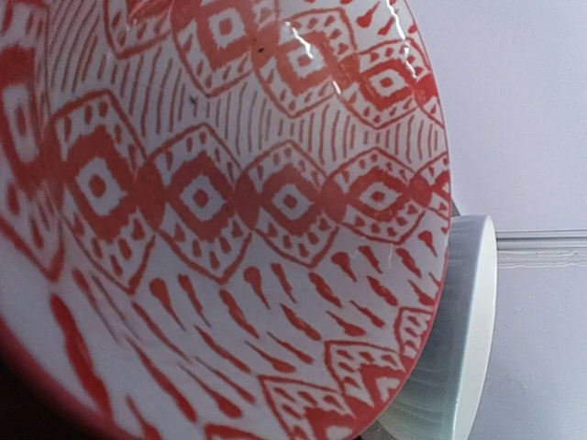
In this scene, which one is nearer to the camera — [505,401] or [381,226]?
[381,226]

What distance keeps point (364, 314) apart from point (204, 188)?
5.2cm

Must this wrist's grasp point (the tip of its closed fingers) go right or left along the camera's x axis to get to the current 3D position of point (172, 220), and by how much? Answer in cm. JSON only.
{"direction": "left", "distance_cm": 3.1}

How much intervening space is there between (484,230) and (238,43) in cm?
10.9

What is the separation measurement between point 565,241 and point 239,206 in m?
0.61

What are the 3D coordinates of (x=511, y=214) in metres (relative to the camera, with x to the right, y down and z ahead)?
(0.343, -0.024, 0.423)

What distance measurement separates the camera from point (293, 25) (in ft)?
0.28

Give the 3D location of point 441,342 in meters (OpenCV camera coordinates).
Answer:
(0.044, 0.035, 0.086)

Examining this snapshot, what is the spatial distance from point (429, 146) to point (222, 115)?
2.66 inches

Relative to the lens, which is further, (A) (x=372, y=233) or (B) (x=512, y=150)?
(B) (x=512, y=150)

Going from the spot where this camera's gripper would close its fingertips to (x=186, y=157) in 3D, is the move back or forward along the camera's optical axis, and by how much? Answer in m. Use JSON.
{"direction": "back", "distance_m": 0.020}

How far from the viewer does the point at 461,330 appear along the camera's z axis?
0.08m

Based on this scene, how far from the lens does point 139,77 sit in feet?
0.19

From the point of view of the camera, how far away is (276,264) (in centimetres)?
8.4

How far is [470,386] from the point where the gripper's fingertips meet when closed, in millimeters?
114

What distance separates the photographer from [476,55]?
0.18m

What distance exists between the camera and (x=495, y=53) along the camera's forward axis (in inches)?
6.74

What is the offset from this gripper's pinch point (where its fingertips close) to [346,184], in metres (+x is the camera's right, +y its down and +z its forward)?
(0.014, -0.068, 0.009)

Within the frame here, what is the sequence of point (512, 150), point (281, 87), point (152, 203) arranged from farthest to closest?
point (512, 150), point (281, 87), point (152, 203)

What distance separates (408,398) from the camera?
0.307ft

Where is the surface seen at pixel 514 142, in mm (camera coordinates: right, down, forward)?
(223, -91, 262)

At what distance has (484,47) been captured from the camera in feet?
0.56

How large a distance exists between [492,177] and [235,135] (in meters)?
0.36

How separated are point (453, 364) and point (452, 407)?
0.060ft

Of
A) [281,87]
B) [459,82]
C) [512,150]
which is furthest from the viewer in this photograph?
[512,150]

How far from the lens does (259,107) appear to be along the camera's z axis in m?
0.09

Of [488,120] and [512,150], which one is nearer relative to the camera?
[488,120]
